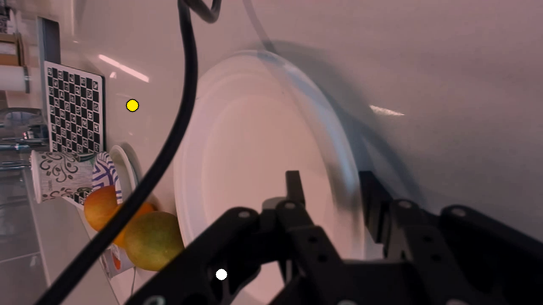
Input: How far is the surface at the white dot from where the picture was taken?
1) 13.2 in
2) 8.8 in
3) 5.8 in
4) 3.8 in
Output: 4
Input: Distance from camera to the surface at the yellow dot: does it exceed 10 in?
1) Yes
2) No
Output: 1
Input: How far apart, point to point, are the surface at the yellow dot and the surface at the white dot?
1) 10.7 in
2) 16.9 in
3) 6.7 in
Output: 2
